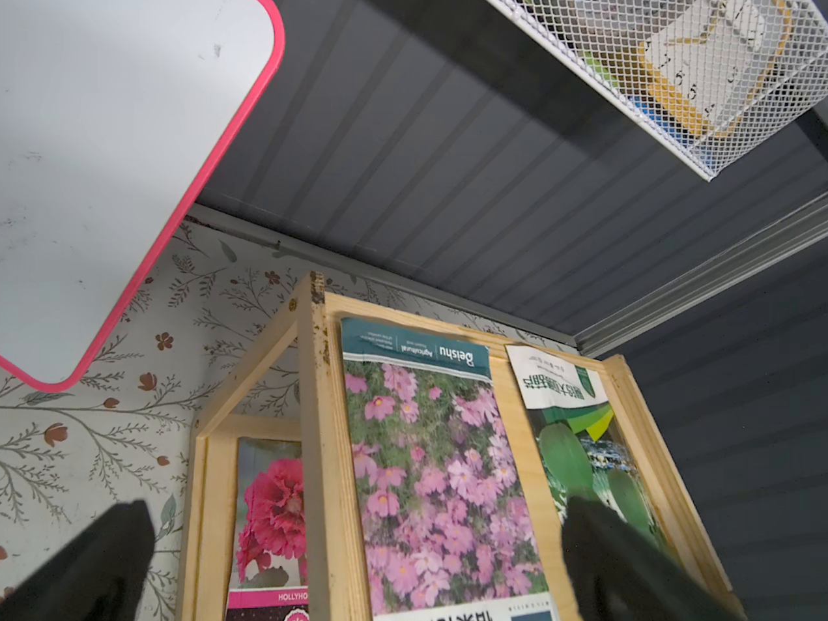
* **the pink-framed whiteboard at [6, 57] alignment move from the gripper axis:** Left 0.193 m, up 0.079 m
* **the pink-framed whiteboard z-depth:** 0.246 m
